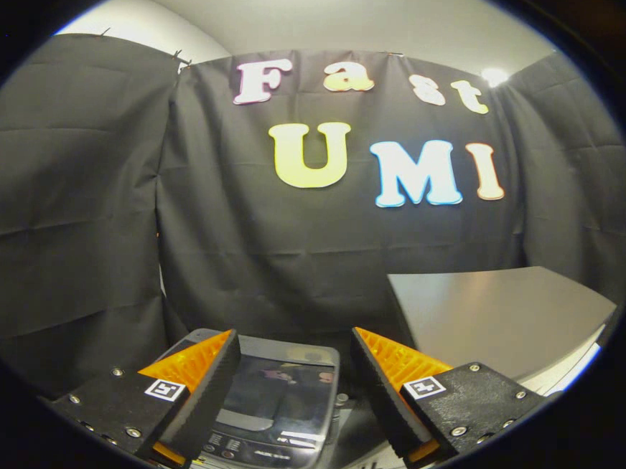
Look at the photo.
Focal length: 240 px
- How far is the spot at pixel [413, 196] from me, looking through this camera (centimetres)? Format: JSON
- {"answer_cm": 85.0}
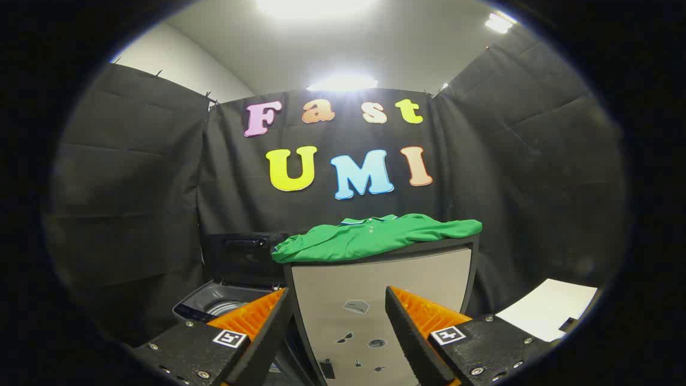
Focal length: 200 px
- How far is the spot at pixel [222, 199] from me, looking through this camera (centimetres)? Format: JSON
- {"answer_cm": 103.7}
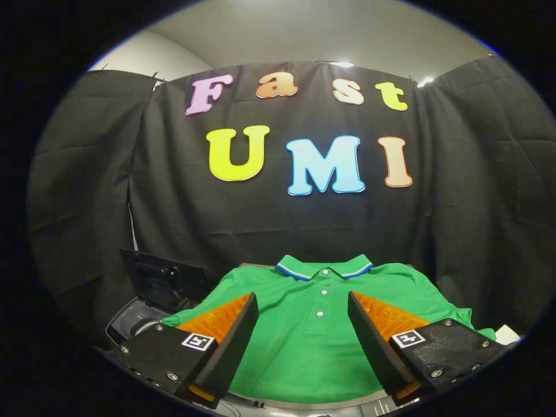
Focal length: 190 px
- How far is the spot at pixel [445, 162] from me, looking through this camera (centimetres)? Format: JSON
- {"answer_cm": 62.5}
